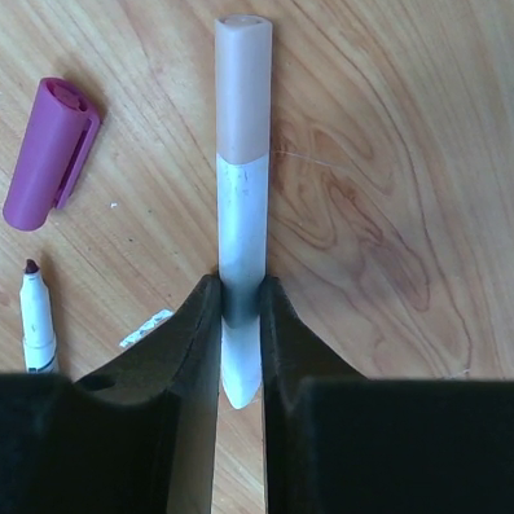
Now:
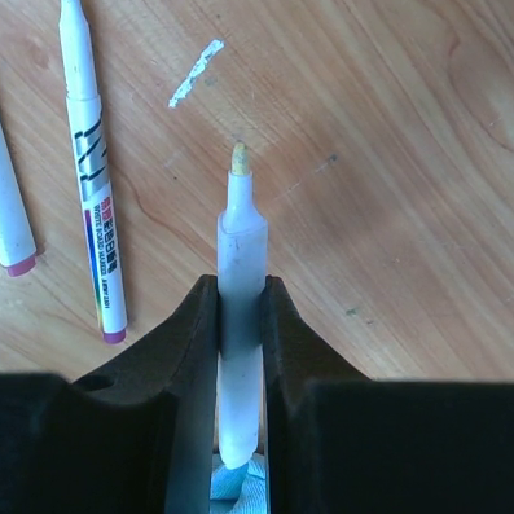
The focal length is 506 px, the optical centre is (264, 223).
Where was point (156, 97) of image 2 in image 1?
[108, 338]
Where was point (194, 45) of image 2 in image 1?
[146, 310]
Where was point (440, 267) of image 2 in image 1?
hidden
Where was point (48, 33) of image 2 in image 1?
[10, 283]
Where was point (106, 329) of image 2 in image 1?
hidden
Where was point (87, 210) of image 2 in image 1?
hidden
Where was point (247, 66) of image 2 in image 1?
hidden
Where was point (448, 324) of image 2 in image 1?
hidden
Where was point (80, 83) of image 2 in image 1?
[37, 336]
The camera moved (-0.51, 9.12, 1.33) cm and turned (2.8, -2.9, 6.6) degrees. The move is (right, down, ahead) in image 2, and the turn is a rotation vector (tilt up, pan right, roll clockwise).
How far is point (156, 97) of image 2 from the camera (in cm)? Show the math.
Match in image 1: (108, 338)
Lens distortion: small
Without the rotation = (108, 338) rotated by (-2.8, 2.9, -6.6) degrees = (149, 378)
Shift in y = 378 - 97 = 281 px
Pixels from centre = 378 - 223 = 155 px
Depth = (focal length × move down - pixels from centre × move ahead) / shift = (506 × 9.12 - 155 × 1.33) / 281 = (4614.72 - 206.15) / 281 = 4408.57 / 281 = 15.7 cm
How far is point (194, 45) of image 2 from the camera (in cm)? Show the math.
Match in image 1: (146, 310)
Lens distortion: small
Without the rotation = (146, 310) rotated by (-2.8, 2.9, -6.6) degrees = (184, 346)
Shift in y = 346 - 45 = 301 px
Pixels from centre = 346 - 223 = 123 px
Depth = (focal length × move down - pixels from centre × move ahead) / shift = (506 × 9.12 - 123 × 1.33) / 301 = (4614.72 - 163.59) / 301 = 4451.13 / 301 = 14.8 cm
